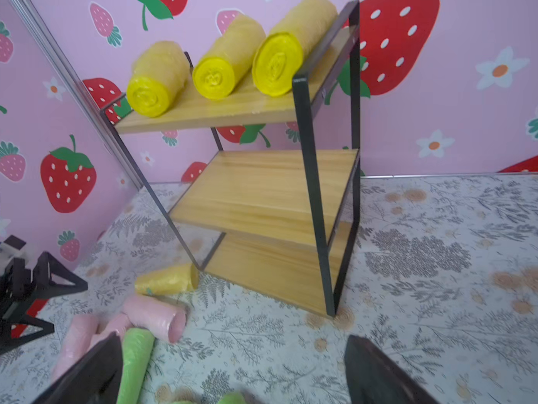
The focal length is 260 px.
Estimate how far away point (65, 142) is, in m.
0.795
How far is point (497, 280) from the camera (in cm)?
39.0
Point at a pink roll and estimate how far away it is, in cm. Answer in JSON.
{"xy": [152, 314], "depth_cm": 49.8}
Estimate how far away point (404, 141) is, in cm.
56.9
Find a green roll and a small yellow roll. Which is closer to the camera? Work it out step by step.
Green roll: at (139, 338), depth ≈ 47.4 cm
Small yellow roll: at (295, 34), depth ≈ 21.2 cm
Compare the depths: 21.2 < 47.4
Answer: small yellow roll
